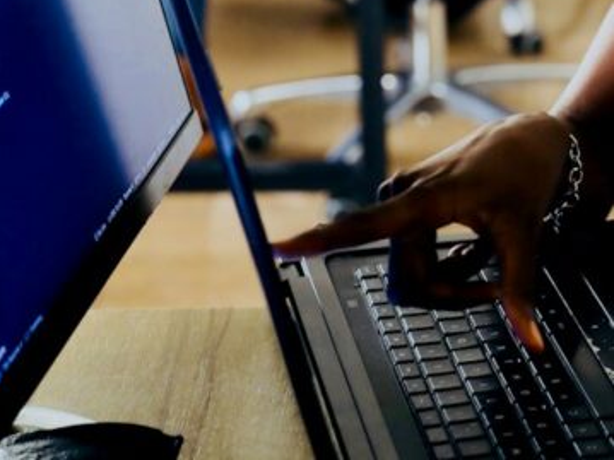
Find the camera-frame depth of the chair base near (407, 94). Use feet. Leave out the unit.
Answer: 13
